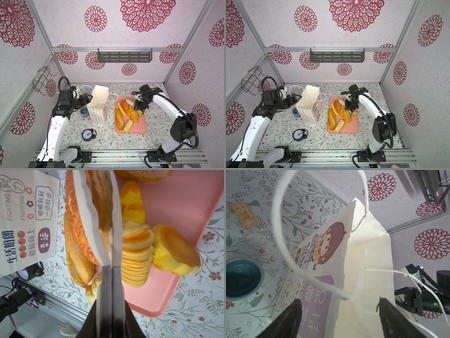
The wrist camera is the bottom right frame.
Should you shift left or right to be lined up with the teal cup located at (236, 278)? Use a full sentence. Relative to the end effector, the teal cup located at (236, 278) falls on the left.
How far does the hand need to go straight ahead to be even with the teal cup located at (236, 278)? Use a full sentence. The remaining forward travel before the fingers are even with the teal cup located at (236, 278) is 121 mm.
